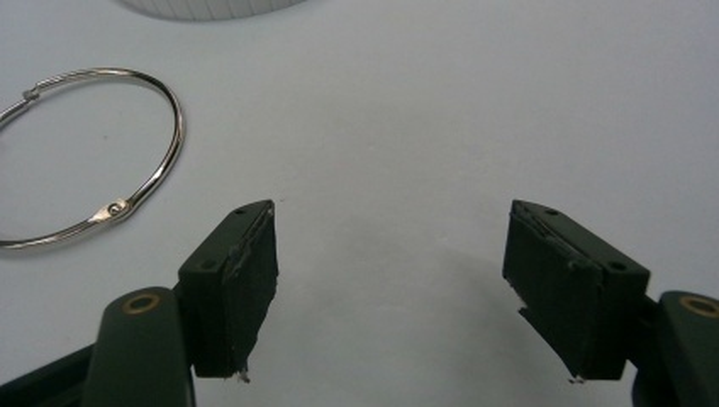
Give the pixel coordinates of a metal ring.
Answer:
(94, 156)

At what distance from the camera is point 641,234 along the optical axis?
123mm

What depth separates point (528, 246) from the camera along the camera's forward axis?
0.273 feet

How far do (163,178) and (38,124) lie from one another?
0.230 feet

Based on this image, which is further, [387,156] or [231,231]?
[387,156]

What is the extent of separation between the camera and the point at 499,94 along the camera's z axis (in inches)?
6.08

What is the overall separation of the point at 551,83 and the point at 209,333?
16.0cm

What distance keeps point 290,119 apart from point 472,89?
7.8 cm

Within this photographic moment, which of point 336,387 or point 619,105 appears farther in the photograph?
point 619,105

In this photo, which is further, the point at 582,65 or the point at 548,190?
the point at 582,65

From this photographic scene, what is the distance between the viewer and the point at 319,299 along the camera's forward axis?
11.7 cm

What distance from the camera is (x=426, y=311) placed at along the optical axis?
0.114 metres

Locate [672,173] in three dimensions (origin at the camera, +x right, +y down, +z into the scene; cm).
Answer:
(11.4, -1.1, 13.3)

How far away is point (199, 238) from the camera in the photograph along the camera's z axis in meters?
0.129

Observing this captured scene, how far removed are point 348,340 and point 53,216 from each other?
4.68 inches

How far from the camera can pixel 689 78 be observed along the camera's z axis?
154mm

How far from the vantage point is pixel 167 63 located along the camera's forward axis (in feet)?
0.567

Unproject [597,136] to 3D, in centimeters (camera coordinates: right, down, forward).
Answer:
(9.3, -2.6, 14.2)
